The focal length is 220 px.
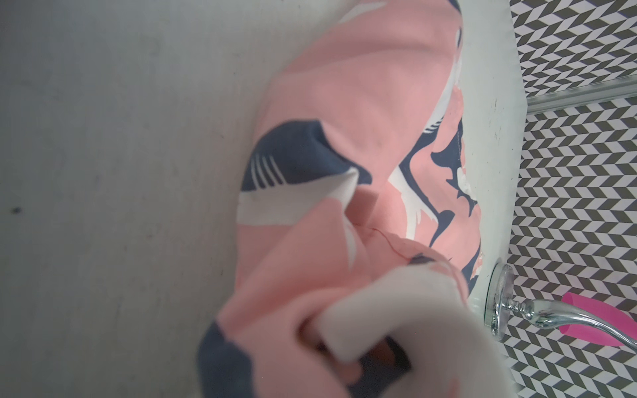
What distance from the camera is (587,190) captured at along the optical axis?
0.528 m

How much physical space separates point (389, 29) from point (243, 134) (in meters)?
0.073

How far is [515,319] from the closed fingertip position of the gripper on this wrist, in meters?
0.700

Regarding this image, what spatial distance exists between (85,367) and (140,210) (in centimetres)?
4.2

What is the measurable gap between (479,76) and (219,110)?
34.0cm

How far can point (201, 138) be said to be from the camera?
75mm

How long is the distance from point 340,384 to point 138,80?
9.2 cm

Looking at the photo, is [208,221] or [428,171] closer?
[208,221]

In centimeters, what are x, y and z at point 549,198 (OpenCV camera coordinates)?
(56.6, -2.2, 57.2)

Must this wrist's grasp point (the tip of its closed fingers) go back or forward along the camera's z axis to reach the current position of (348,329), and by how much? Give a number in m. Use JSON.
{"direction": "back", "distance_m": 0.037}

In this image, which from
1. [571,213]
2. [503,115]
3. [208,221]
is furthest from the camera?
[571,213]

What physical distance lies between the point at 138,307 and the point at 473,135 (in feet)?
1.170

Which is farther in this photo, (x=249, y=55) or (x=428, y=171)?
(x=428, y=171)

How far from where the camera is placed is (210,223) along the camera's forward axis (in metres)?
0.080

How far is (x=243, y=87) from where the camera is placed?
0.267ft

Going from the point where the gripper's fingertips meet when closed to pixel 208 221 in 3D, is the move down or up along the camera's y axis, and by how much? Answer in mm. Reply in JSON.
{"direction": "up", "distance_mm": 46}

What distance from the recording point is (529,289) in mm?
573

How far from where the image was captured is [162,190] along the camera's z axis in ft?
0.225

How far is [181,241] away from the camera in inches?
2.92

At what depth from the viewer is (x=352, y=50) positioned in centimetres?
8.8

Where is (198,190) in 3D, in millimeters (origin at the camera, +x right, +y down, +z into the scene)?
(-45, -5, 76)

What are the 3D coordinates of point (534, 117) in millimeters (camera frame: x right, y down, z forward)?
(563, -232, 610)

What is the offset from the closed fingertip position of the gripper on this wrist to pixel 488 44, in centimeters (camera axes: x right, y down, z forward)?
(21.7, -25.9, 20.9)

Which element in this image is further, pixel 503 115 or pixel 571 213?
pixel 571 213

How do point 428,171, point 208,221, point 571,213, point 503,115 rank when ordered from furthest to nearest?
point 571,213
point 503,115
point 428,171
point 208,221

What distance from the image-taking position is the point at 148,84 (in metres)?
0.064
